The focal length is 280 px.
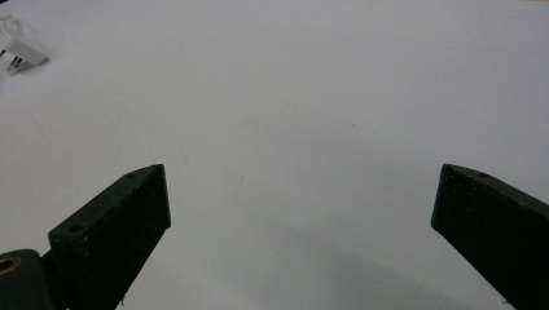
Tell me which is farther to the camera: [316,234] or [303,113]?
[303,113]

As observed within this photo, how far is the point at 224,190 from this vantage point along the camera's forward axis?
0.553 feet

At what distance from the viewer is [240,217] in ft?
0.510

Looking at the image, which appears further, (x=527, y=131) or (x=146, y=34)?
(x=146, y=34)

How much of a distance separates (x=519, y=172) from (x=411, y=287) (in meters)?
0.095

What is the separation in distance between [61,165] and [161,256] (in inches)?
4.54

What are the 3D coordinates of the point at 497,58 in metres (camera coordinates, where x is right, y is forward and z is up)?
(0.179, 0.223, 0.077)

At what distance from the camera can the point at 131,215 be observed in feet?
0.244

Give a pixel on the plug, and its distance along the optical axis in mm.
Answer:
[20,54], 288 mm

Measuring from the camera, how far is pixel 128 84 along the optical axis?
25.7 centimetres

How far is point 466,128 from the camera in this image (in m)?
0.179

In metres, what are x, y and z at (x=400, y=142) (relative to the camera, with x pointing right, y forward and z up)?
(0.080, 0.178, 0.008)

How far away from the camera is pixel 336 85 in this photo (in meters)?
0.223

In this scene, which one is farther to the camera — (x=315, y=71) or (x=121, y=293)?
(x=315, y=71)

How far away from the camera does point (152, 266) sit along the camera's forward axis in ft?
0.469

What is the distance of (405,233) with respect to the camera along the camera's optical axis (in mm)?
139

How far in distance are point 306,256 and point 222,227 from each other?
48 millimetres

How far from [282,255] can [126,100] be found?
7.60 inches
